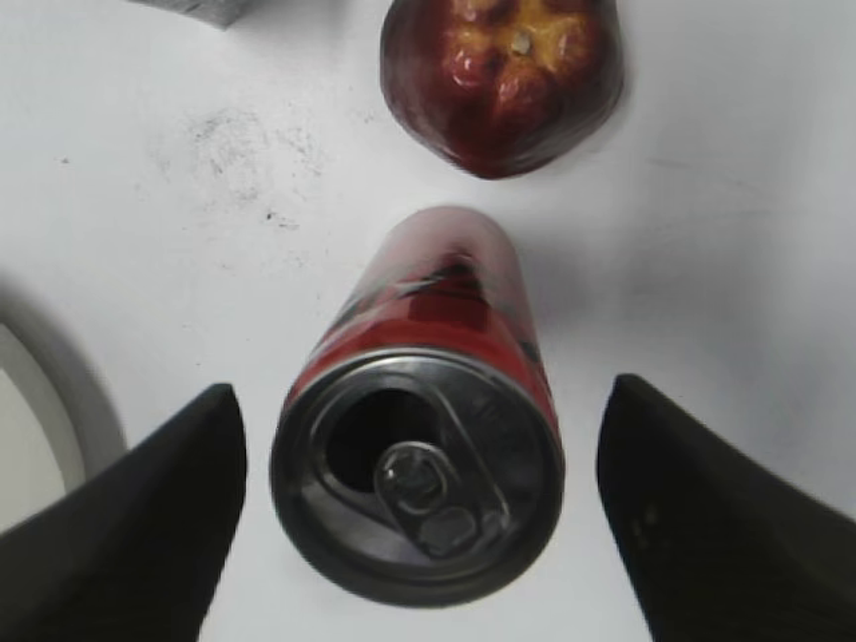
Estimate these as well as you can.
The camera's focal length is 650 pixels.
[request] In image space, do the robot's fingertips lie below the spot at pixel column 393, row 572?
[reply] no
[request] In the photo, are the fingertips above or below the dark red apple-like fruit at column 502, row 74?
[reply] below
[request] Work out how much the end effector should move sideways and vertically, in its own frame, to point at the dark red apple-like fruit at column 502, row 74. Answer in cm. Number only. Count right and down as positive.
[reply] 2.0, -5.6
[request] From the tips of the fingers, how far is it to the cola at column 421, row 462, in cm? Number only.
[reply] 0.5
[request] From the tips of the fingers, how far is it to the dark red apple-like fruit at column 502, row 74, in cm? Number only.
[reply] 9.1
